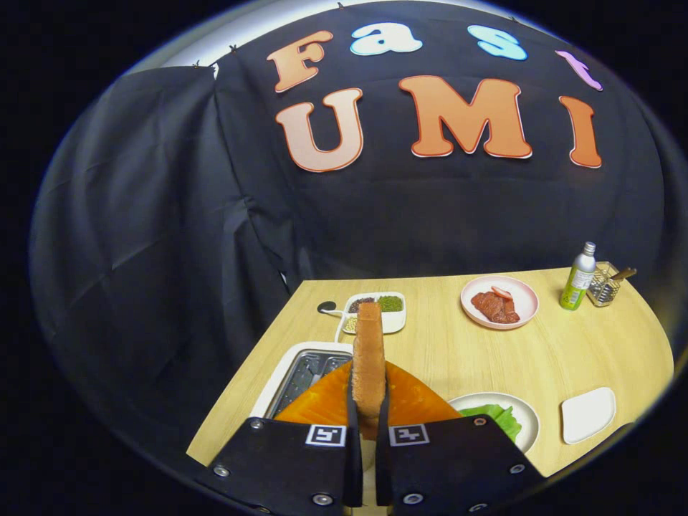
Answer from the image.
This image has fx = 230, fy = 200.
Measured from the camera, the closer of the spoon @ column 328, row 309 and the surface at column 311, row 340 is the surface at column 311, row 340.
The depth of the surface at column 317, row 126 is 64.6cm.
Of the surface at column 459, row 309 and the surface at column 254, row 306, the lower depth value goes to the surface at column 459, row 309.
